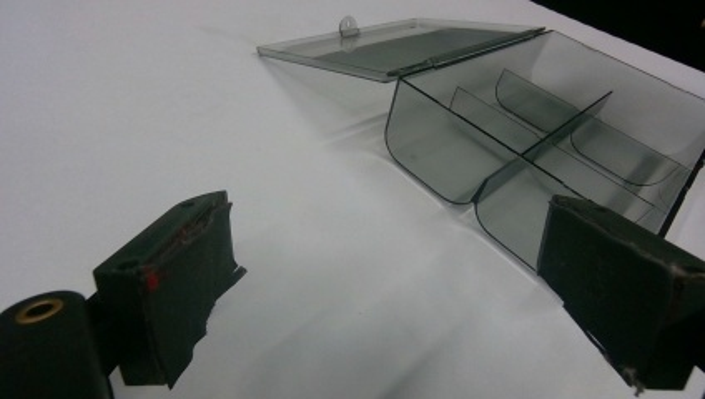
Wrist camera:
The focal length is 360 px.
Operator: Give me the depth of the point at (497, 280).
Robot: ~0.153 m
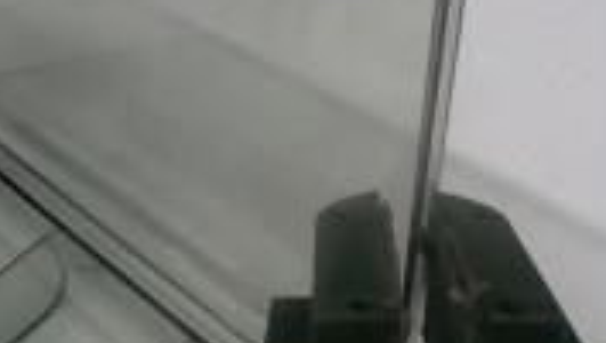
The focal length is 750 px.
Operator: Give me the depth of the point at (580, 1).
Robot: ~0.281 m
